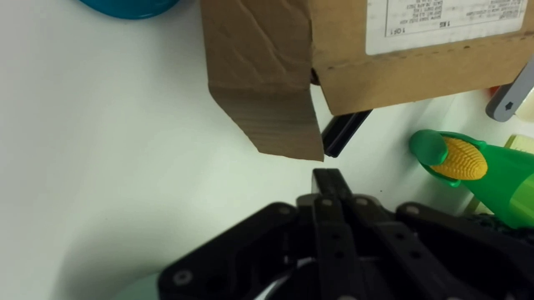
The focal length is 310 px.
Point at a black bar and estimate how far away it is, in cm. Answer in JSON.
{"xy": [346, 133], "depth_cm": 29.8}
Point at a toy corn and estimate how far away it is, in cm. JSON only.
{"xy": [461, 160], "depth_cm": 27.9}
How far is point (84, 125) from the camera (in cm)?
25.5
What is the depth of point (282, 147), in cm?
24.5
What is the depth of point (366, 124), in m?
0.32
